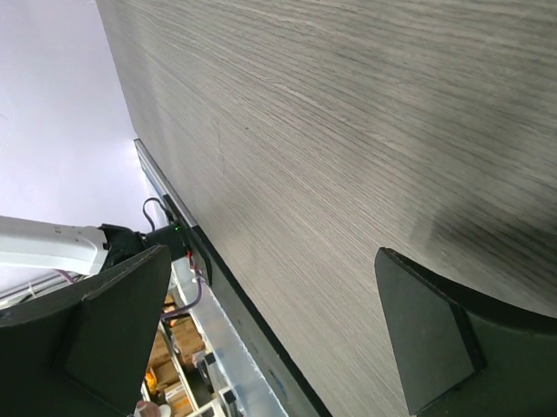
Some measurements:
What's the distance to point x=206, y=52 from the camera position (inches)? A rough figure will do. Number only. 11
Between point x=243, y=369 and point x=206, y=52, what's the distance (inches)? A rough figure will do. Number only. 21
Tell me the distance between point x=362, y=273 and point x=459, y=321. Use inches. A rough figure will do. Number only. 5
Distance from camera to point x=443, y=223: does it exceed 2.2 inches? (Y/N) Y
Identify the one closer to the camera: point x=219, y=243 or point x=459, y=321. point x=459, y=321
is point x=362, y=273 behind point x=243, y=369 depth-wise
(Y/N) N
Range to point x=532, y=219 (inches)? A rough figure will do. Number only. 4
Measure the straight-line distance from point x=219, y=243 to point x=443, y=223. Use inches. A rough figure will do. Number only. 14
